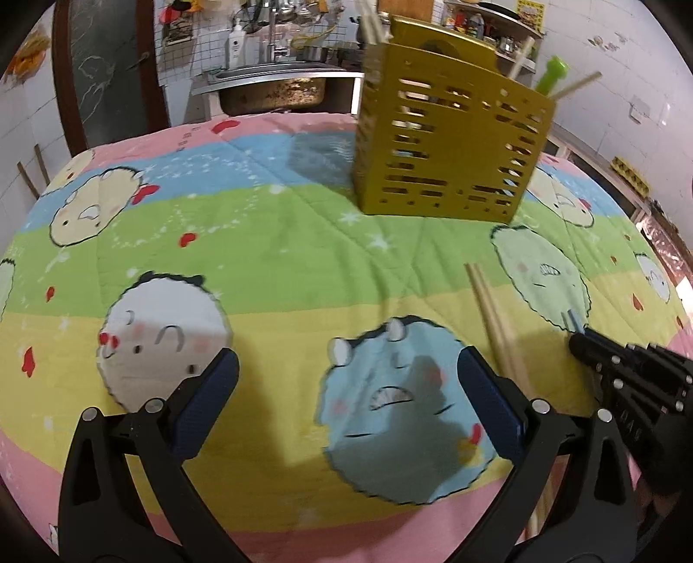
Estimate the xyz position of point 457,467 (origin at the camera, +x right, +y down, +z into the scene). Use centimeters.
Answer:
(5.1, 8.9, 9.3)

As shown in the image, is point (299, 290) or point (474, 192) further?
point (474, 192)

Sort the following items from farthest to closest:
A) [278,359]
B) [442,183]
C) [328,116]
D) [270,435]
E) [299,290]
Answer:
[328,116], [442,183], [299,290], [278,359], [270,435]

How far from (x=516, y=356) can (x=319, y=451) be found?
0.396 feet

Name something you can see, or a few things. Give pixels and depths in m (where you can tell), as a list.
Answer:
- yellow slotted utensil holder [450, 138]: 0.160 m
- green-handled utensil [552, 73]
- cartoon-print cloth [277, 242]: 0.172 m
- steel sink [277, 87]: 0.781 m

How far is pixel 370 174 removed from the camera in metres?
0.18

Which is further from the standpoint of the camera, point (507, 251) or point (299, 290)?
point (507, 251)

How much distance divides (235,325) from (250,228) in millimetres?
76

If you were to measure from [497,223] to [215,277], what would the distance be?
0.773ft

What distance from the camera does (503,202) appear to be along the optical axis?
20.4cm

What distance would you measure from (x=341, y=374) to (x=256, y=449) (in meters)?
0.05

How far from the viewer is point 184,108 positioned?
996 millimetres

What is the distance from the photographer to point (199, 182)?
21.0 cm

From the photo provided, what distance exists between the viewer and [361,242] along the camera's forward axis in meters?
0.18

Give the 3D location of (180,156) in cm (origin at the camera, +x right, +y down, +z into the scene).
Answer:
(-19.1, -13.7, 24.3)

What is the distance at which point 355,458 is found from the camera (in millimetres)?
97

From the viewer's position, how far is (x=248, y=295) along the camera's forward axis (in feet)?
0.48

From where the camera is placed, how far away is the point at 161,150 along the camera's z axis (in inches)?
10.11
